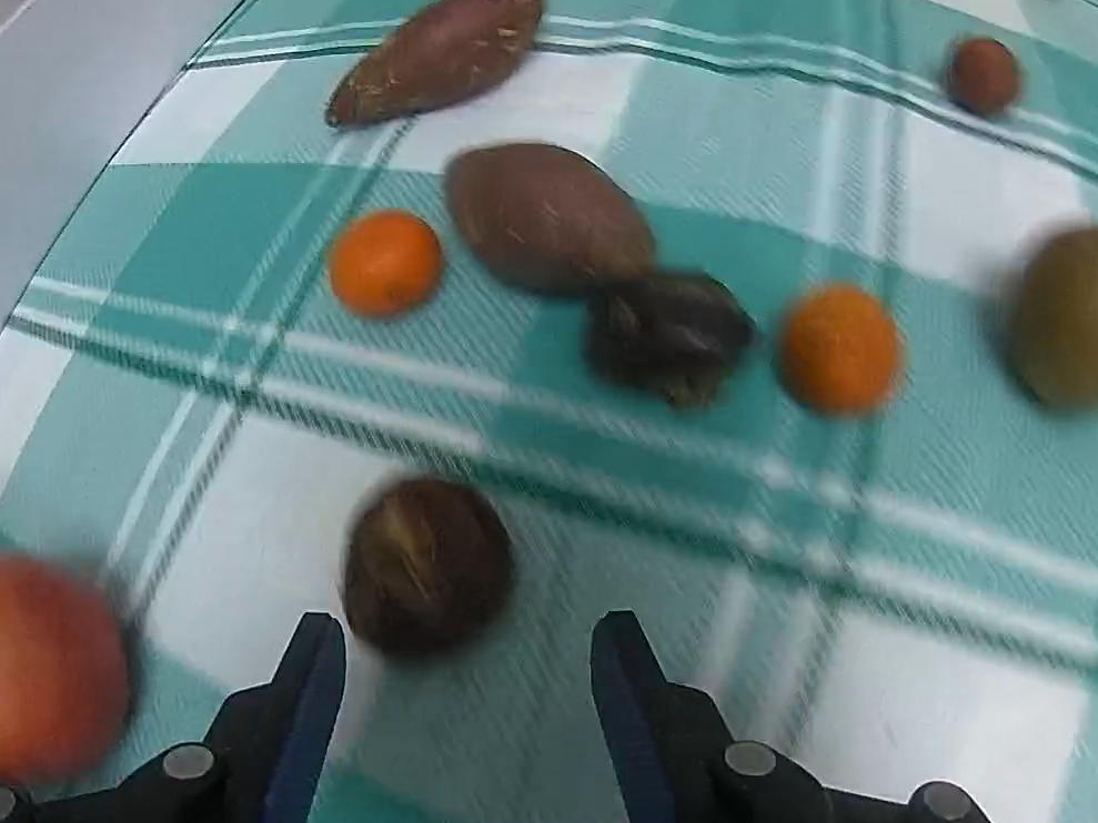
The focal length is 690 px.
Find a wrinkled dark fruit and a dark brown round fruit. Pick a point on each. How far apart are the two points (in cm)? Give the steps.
Wrinkled dark fruit: at (671, 337), depth ≈ 14.1 cm
Dark brown round fruit: at (429, 565), depth ≈ 14.0 cm
Difference across the image ≈ 7.1 cm
Depth difference = 14.1 − 14.0 = 0.1 cm
Distance = √(difference across the image² + depth difference²) = √(7.1² + 0.1²) = 7.1 cm
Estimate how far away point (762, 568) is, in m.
0.141
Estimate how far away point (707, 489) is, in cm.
15.2
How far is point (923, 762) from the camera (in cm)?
11.2
